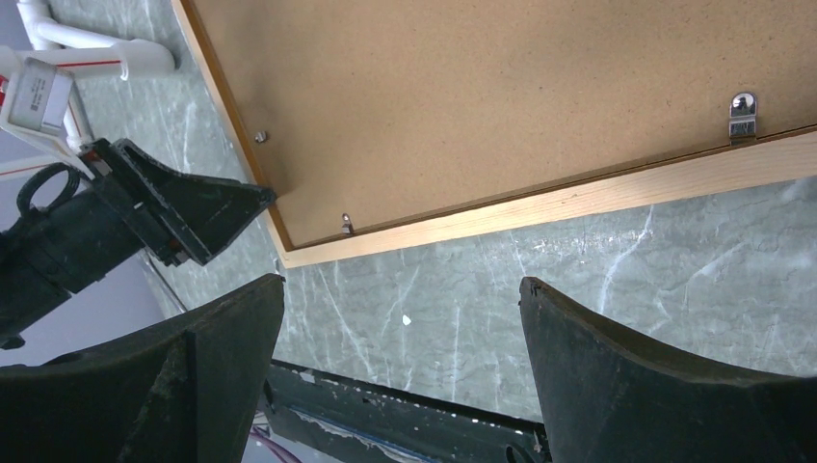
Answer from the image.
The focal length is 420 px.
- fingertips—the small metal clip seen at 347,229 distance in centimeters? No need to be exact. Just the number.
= 18
